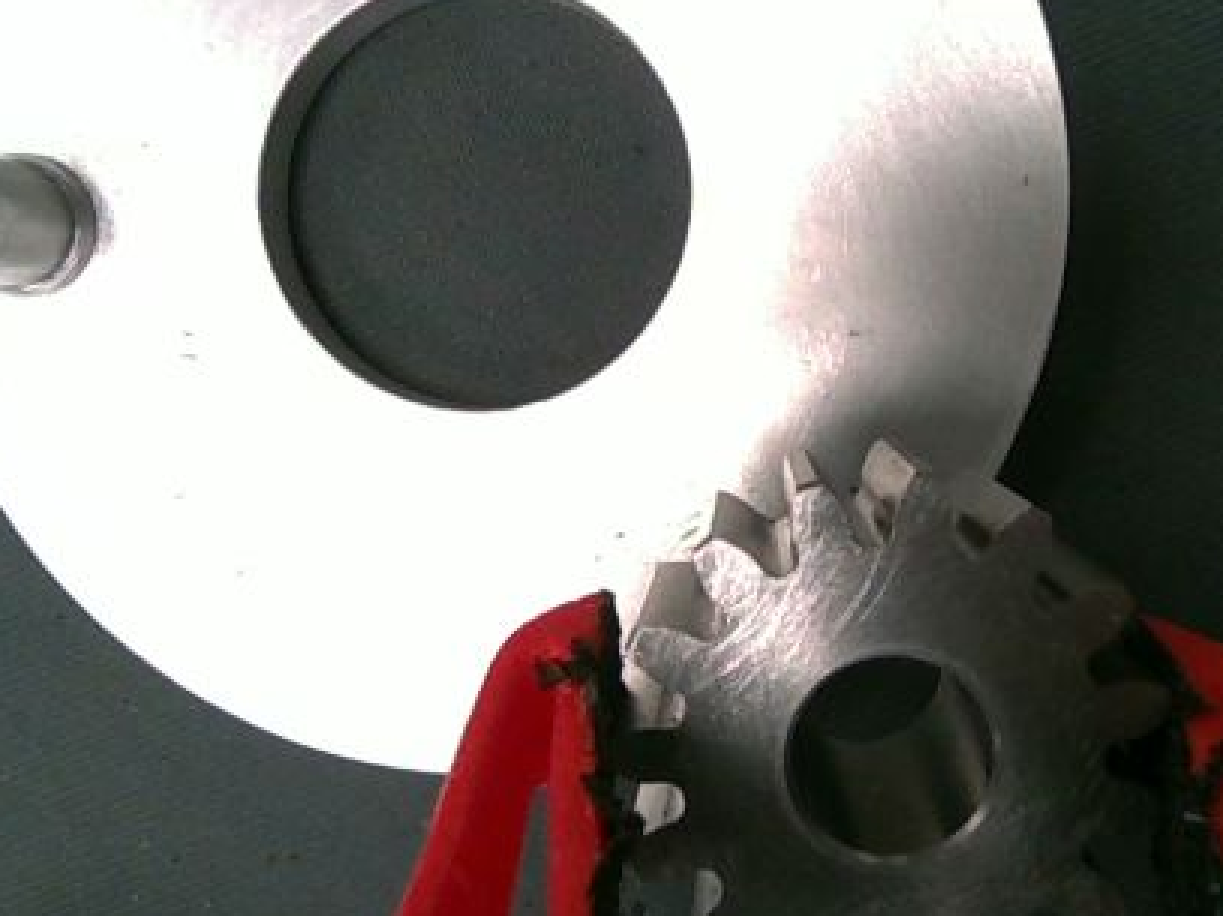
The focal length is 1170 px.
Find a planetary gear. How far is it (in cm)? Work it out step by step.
Pixel: (963, 737)
Edges: (664, 693), (1105, 788)
Size in pixels = sqrt((1105 - 664)^2 + (788 - 693)^2) = 451 px
Physical size: about 3.2 cm
Depth = focal length * physical size / size in pixels = 1170 * 3.2 / 451 = 8.3 cm
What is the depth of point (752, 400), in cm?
13.4
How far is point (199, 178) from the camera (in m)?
0.134
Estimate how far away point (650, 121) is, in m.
0.139
